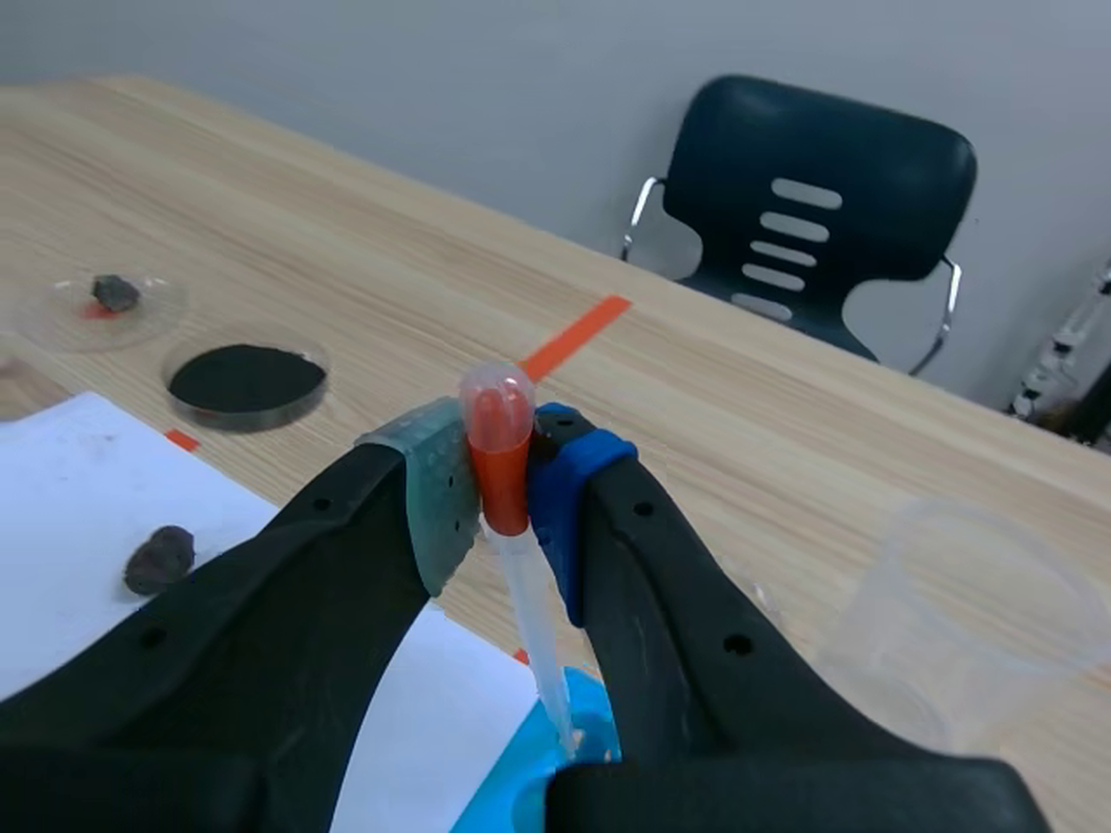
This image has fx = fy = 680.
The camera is two hundred sixty-two millimetres above the table.
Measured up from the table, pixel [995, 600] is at sixty-nine millimetres.
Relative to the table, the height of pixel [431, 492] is one hundred eighty-seven millimetres.
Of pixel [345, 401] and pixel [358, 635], pixel [358, 635] is higher.
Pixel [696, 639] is two hundred eight millimetres above the table.
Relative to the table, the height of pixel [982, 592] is sixty-nine millimetres.
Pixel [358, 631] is one hundred eighty-four millimetres above the table.
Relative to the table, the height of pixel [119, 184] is zero millimetres.
